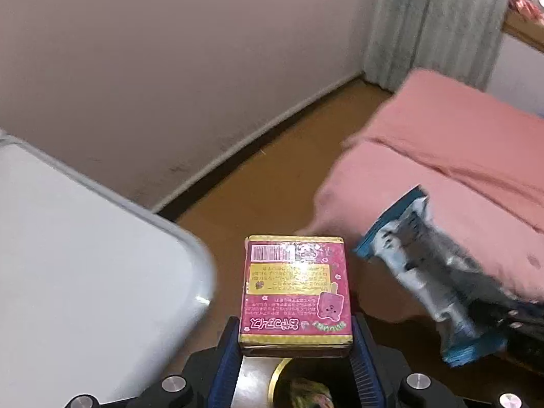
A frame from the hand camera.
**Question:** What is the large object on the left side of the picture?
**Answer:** It is a white tabletop or board with a rounded corner and a grey edge.

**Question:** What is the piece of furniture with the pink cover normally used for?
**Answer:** Sleeping or resting

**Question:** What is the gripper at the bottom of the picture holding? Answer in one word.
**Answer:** Box

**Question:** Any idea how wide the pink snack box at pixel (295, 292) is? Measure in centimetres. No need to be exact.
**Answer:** 4 cm.

